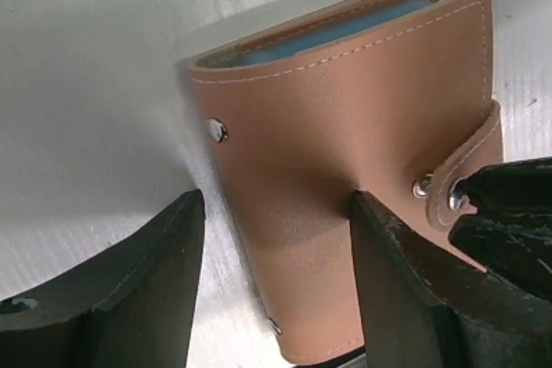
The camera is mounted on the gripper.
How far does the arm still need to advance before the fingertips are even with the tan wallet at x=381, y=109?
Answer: 0.5 inches
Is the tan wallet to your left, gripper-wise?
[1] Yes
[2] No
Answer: [2] No
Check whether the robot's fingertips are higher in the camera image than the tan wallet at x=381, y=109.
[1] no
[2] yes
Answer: [1] no
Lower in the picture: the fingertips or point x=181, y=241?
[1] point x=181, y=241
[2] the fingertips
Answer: [1] point x=181, y=241
